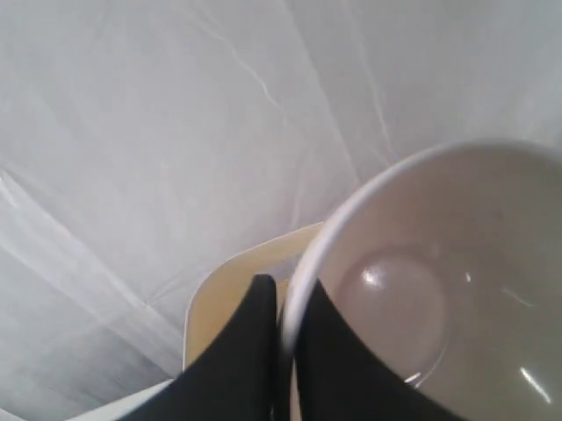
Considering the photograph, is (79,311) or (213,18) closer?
(213,18)

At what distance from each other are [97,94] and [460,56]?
31.7 centimetres

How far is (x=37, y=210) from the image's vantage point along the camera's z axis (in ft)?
1.342

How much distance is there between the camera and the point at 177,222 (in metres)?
0.442

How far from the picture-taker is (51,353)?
52.4cm

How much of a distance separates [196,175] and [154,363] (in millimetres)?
296

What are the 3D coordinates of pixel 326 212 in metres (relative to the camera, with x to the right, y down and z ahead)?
(0.050, 0.024, 0.469)

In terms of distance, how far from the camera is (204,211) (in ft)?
1.443

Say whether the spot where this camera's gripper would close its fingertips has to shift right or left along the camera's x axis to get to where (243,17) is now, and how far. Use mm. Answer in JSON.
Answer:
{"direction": "left", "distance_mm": 30}

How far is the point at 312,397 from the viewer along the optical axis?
6.5 cm

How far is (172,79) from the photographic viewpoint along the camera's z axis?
0.358 meters

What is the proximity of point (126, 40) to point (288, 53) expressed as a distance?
0.127 metres

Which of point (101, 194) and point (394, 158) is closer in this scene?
point (101, 194)

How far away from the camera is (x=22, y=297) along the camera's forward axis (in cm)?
46.9

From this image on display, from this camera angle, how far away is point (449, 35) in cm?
38.0

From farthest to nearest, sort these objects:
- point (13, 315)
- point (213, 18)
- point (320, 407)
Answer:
point (13, 315), point (213, 18), point (320, 407)

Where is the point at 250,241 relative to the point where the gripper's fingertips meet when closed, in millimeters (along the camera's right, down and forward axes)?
(-34, 24, 353)

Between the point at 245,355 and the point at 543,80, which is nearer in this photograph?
the point at 245,355

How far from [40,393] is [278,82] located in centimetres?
50.6

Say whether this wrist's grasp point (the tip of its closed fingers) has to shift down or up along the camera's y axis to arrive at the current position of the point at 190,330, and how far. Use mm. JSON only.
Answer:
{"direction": "down", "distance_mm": 75}

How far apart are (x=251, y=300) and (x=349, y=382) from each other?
3.7 centimetres

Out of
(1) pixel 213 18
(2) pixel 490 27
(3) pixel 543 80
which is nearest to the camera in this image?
(1) pixel 213 18

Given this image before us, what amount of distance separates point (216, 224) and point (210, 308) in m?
0.110

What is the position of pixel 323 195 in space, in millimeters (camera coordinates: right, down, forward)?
(46, 4, 455)

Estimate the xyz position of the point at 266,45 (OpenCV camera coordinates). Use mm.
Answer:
(-11, -119, 354)

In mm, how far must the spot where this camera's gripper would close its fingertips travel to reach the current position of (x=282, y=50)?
282

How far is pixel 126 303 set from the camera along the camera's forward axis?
1.633ft
